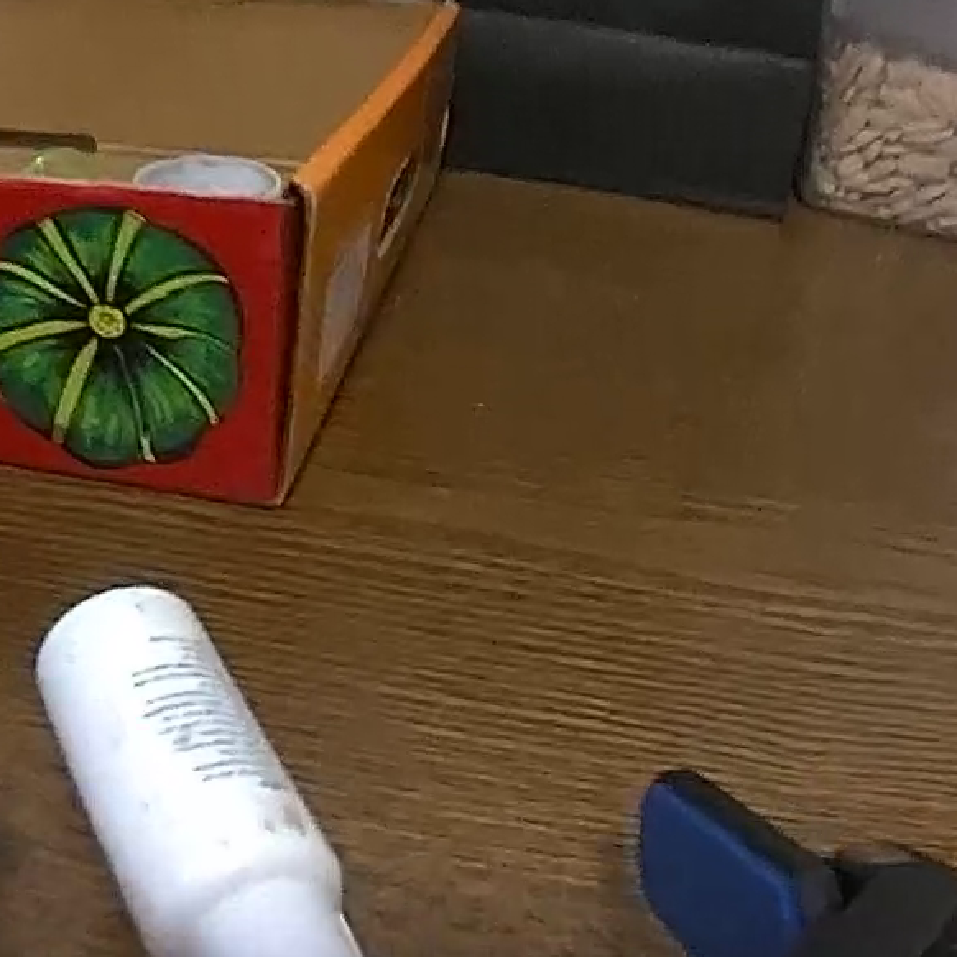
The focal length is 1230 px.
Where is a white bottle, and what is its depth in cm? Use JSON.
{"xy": [229, 878], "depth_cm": 14.7}
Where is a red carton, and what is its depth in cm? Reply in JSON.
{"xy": [110, 329], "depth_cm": 24.4}
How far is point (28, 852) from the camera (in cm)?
18.2
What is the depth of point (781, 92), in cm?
42.0
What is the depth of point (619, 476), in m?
0.283
